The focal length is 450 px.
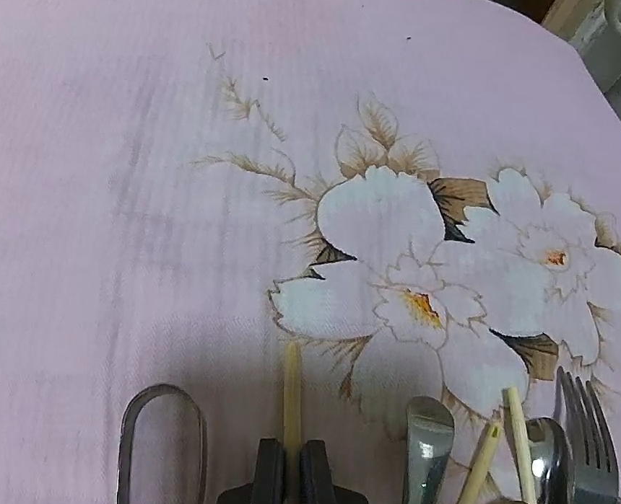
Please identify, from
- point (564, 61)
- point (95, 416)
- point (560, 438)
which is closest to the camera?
point (95, 416)

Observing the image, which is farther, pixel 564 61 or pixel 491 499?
pixel 564 61

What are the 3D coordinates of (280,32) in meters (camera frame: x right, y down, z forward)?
(-0.013, -0.112, 0.206)

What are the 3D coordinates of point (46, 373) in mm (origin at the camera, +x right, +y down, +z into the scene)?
(-78, 33, 111)

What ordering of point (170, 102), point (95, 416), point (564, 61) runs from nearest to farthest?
point (95, 416), point (170, 102), point (564, 61)

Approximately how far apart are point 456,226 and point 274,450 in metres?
0.110

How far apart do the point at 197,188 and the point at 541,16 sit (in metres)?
0.705

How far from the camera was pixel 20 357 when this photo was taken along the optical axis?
0.367ft

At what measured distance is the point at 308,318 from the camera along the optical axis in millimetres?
137

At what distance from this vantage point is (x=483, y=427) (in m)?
0.128

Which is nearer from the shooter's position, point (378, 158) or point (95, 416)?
point (95, 416)

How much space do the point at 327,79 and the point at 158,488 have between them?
177mm

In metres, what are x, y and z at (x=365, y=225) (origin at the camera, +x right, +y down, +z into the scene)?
(0.020, -0.010, 0.159)

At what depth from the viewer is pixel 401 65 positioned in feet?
0.692

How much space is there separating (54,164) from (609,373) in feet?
0.766

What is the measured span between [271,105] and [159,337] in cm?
10.7

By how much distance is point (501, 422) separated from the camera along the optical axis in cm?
13.0

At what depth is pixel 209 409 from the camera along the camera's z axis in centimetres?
11.7

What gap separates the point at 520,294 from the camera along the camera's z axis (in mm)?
158

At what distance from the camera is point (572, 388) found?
142 millimetres

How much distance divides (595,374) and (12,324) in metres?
0.212

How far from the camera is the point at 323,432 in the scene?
120 mm

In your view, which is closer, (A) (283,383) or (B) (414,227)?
(A) (283,383)
